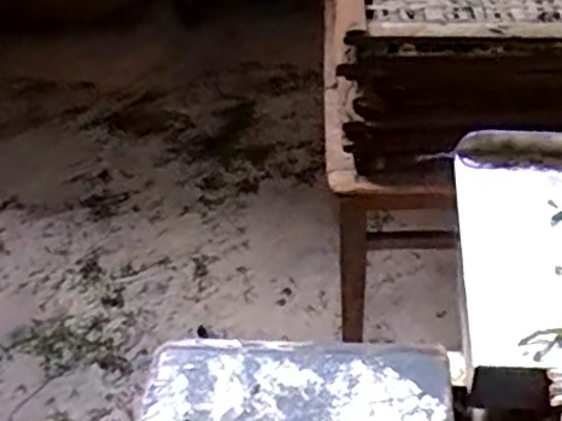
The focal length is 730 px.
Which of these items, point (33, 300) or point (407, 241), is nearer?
point (407, 241)

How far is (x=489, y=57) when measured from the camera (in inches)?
44.56

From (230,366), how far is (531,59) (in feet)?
2.75

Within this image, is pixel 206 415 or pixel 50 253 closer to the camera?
pixel 206 415

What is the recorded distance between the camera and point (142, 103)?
2.48 meters

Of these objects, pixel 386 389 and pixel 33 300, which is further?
pixel 33 300

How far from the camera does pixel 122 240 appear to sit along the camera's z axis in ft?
6.33

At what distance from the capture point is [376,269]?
177.9cm

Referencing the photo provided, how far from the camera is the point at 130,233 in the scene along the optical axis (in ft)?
6.37

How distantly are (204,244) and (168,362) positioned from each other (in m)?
1.39

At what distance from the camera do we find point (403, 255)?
178.6 centimetres

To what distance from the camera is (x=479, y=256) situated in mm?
540

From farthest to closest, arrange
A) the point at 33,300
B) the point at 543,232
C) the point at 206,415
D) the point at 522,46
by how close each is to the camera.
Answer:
the point at 33,300, the point at 522,46, the point at 543,232, the point at 206,415

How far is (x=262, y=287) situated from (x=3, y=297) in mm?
616

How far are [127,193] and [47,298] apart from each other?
1.231 ft

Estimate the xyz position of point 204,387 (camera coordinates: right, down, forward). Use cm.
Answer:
(-4.9, 11.5, 48.3)

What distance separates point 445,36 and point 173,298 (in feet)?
3.15

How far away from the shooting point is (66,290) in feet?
5.97

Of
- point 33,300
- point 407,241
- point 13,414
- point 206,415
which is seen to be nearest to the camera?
point 206,415

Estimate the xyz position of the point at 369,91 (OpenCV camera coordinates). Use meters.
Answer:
(0.142, -0.190, 1.156)

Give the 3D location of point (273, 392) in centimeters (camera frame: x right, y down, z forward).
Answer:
(-0.4, 11.8, 48.0)

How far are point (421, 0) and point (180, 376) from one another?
87.7 centimetres

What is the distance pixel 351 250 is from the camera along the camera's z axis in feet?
4.28
